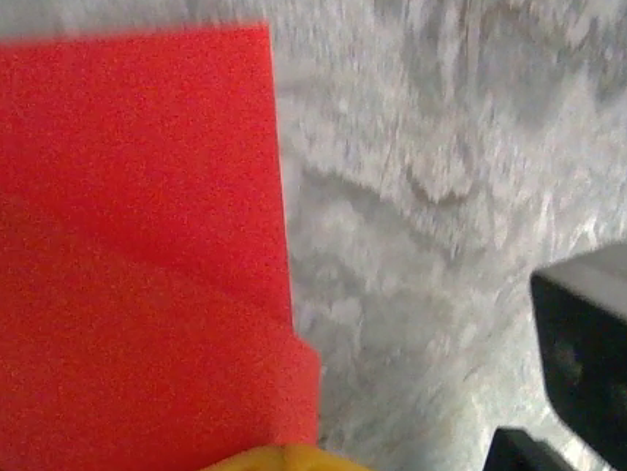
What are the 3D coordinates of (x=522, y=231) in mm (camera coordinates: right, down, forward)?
(79, -1, 224)

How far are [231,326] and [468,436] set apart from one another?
0.156m

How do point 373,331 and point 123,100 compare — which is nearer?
point 123,100

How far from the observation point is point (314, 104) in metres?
0.115

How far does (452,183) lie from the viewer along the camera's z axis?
17.0 centimetres

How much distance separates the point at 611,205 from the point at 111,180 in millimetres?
321

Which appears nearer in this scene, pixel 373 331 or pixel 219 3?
pixel 219 3

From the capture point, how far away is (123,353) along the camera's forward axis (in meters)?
0.077

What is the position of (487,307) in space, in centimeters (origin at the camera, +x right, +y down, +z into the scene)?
(6.2, 2.6, 20.8)

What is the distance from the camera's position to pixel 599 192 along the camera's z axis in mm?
308

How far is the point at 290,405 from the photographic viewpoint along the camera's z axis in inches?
3.96

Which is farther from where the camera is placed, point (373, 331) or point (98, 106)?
point (373, 331)

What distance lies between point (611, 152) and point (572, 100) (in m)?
0.088

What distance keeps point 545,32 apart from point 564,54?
25 millimetres

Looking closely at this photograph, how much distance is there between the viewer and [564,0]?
0.219m

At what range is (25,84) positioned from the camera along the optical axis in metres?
0.069

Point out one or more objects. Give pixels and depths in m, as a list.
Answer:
- paper (59, 247): 0.072 m

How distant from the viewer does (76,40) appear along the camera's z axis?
7.4 centimetres
